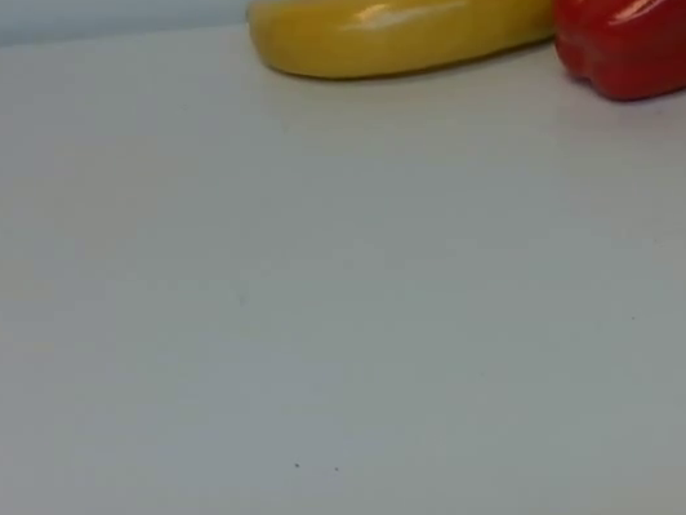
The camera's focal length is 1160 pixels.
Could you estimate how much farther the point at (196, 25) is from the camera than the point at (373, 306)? 0.196 m
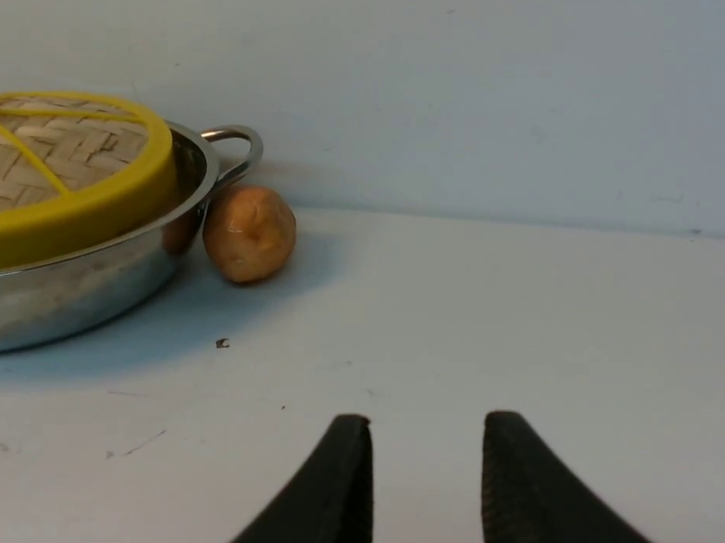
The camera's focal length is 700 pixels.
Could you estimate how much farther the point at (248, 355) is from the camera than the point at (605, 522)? 0.349 m
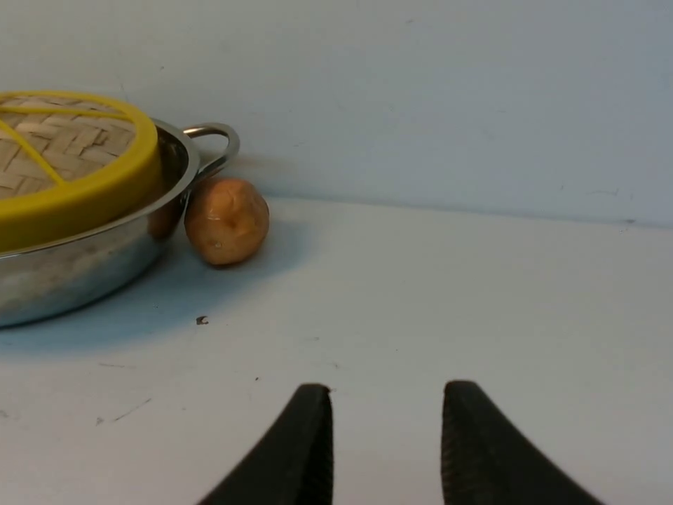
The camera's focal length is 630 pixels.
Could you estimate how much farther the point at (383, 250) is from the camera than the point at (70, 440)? 0.185 m
